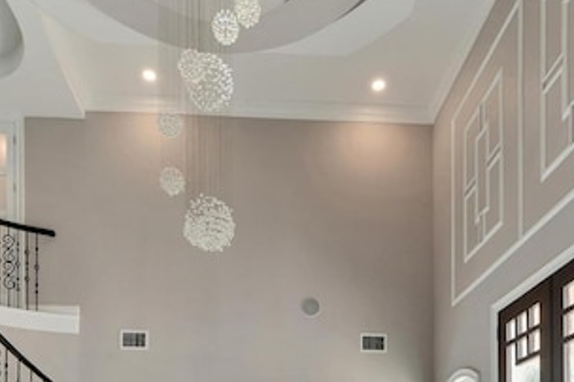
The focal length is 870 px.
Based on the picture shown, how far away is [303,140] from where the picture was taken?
1131 centimetres

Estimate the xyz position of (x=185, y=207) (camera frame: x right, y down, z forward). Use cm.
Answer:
(-127, 21, 1096)

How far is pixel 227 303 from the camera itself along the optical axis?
10.9 m

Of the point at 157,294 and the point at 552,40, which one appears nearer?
the point at 552,40

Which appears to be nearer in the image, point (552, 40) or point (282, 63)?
point (552, 40)

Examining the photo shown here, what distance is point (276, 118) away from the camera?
11335 millimetres

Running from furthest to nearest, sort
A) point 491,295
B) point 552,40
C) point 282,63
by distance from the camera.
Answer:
point 282,63, point 491,295, point 552,40

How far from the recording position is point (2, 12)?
919 centimetres

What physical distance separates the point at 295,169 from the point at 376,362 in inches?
105

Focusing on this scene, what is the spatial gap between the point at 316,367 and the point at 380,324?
0.98m

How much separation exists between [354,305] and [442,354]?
4.19 ft

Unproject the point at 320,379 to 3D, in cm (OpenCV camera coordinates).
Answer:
(41, 234, 1074)

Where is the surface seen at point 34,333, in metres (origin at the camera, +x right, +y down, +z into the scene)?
(-2.89, 1.64, 9.95)

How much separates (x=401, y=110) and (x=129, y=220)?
3751mm

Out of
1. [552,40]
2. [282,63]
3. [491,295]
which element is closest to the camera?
[552,40]

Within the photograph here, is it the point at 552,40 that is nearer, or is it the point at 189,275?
the point at 552,40

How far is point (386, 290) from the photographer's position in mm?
11038

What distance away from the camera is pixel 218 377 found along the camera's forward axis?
10676mm

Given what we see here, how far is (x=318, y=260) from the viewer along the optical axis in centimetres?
1106

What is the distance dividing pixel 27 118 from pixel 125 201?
1617 mm

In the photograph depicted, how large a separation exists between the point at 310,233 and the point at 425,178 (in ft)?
5.48

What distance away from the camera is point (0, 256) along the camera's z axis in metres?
10.6

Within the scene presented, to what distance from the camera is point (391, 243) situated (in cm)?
1116
